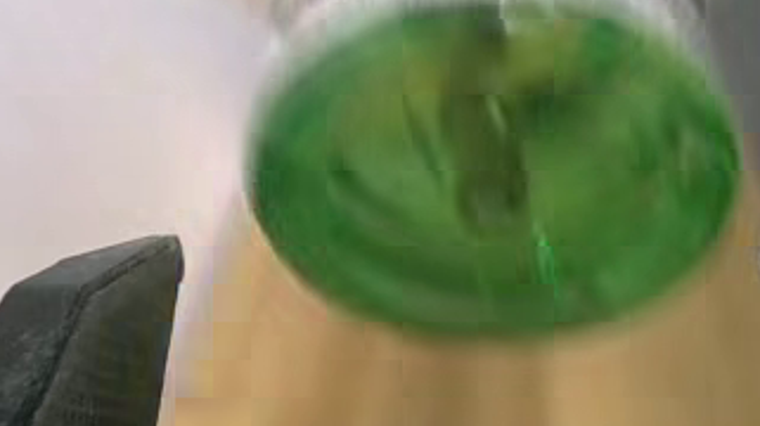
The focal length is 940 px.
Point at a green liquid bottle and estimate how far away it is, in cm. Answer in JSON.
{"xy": [493, 150], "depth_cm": 9.6}
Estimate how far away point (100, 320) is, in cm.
7.8
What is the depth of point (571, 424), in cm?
35.7
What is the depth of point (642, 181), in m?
0.099
